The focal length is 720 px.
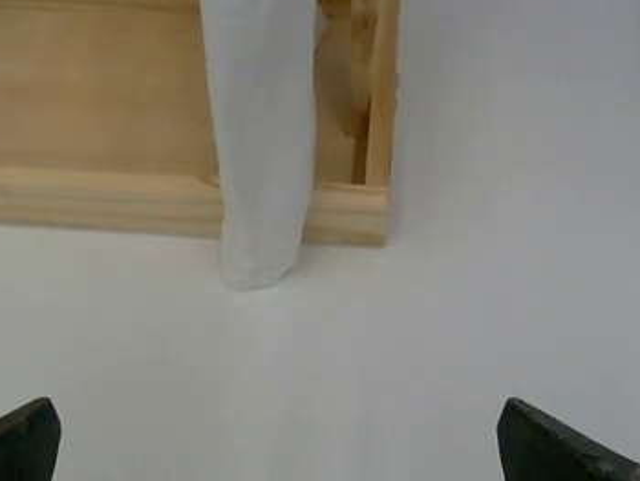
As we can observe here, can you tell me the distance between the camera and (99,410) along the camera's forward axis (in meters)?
0.446

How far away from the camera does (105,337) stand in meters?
0.474

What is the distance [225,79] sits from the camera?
33.7 cm

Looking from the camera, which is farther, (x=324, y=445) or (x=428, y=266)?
(x=428, y=266)

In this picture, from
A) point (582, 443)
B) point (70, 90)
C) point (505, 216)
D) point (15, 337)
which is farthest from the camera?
point (70, 90)

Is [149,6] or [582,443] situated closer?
[582,443]

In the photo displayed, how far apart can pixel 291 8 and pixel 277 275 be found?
0.653 ft

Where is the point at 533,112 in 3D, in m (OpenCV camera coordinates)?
(0.165, -0.098, 0.576)

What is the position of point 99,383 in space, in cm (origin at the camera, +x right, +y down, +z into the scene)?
(-14.4, 9.3, 45.6)

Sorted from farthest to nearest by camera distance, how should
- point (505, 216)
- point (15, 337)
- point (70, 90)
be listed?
point (70, 90) > point (505, 216) > point (15, 337)

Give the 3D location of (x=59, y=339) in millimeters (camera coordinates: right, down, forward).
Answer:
(-176, 67, 473)

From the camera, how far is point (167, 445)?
1.423ft

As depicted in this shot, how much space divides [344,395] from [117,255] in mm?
192

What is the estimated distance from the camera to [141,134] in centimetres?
56.2

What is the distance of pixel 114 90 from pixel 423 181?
0.848 ft

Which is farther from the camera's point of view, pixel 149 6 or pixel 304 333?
pixel 149 6

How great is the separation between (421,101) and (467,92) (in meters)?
0.038

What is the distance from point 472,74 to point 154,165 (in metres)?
0.265

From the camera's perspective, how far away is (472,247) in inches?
20.04

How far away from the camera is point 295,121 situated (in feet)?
1.255

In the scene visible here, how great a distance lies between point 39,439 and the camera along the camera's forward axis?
13.2 centimetres

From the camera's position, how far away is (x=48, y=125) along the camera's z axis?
568 mm

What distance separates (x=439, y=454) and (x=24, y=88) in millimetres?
434
